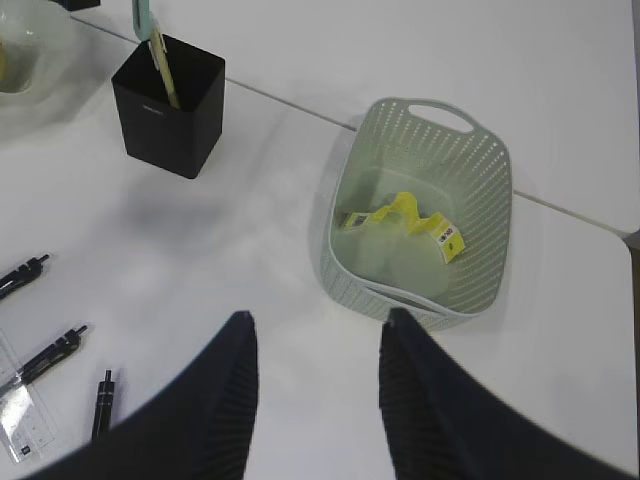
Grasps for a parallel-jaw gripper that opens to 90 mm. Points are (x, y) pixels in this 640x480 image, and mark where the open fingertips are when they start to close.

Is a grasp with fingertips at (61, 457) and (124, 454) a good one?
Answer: No

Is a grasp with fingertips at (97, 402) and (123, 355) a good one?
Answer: No

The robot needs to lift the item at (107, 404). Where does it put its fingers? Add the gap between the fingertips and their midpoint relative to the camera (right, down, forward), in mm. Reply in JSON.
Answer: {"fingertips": [[83, 402], [129, 401]], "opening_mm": 33, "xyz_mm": [-165, 139, 380]}

